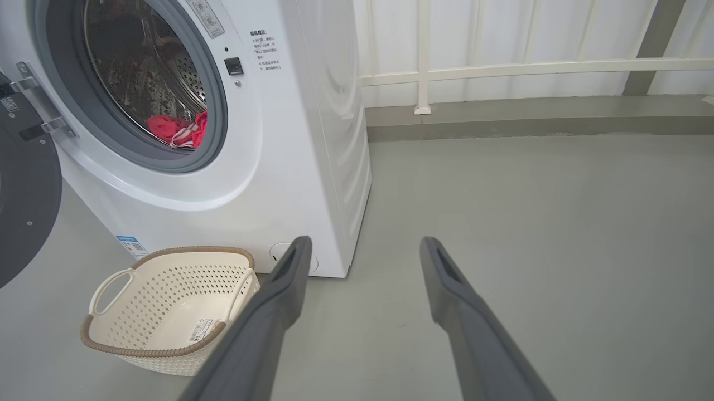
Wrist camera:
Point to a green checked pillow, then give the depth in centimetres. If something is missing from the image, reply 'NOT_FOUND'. NOT_FOUND
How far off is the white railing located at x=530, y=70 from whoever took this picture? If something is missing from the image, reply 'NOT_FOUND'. roughly 101.1 centimetres
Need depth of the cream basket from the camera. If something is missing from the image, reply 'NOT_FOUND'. roughly 59.8 centimetres
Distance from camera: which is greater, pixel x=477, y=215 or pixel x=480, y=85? pixel x=480, y=85
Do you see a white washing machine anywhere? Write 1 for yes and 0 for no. 1
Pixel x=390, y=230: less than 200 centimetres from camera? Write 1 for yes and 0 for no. 1
